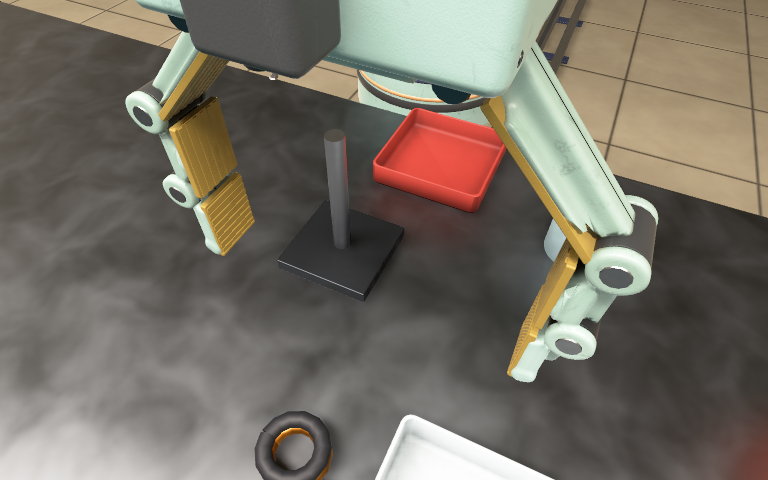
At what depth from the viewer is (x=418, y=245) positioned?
46.7 centimetres

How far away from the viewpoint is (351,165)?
54.5 cm

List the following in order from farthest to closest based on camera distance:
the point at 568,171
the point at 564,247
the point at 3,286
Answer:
1. the point at 3,286
2. the point at 564,247
3. the point at 568,171

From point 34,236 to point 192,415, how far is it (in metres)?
0.265

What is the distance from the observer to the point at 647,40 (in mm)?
2571

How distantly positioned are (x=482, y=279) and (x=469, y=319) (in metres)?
0.046

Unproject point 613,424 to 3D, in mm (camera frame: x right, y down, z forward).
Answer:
(170, 137, 355)

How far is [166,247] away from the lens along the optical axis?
1.511ft

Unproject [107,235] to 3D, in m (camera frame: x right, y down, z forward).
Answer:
(-0.271, -0.004, 0.470)

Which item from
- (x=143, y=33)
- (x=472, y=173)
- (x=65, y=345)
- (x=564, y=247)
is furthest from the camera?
(x=143, y=33)

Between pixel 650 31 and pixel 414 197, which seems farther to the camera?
pixel 650 31

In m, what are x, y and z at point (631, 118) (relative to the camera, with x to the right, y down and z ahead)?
(1.078, -0.529, 2.090)

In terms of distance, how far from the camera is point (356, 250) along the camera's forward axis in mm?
446

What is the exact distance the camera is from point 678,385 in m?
0.376

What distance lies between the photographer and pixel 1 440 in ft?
1.118

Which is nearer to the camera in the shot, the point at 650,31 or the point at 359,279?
the point at 359,279

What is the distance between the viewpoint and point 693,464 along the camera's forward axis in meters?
0.337

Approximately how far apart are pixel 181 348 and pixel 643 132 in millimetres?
2133

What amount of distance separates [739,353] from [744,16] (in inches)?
129.97

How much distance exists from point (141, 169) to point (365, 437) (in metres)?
0.388

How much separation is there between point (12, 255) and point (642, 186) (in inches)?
25.34

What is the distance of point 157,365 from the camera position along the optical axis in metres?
0.380

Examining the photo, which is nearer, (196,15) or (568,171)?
(196,15)
